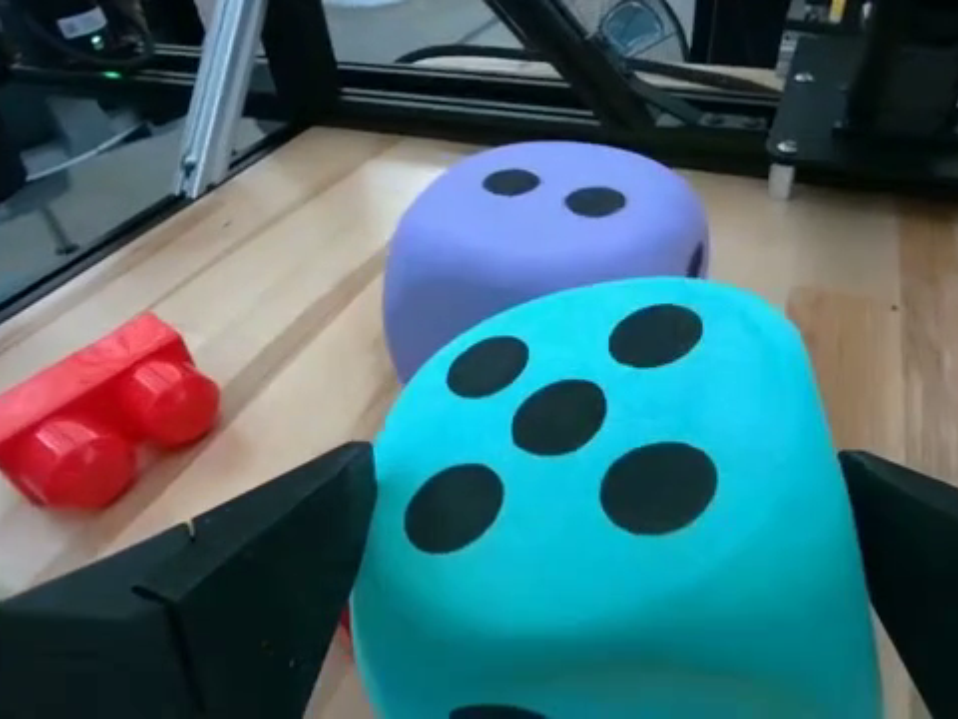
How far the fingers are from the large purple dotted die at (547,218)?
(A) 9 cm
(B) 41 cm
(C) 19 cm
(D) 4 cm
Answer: A
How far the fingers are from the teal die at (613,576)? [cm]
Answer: 3 cm
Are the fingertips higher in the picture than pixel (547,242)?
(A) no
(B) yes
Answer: A
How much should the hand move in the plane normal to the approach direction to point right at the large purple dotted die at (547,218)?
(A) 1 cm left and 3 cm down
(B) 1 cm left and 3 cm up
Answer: B
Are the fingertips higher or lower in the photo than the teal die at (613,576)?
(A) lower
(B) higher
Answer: B
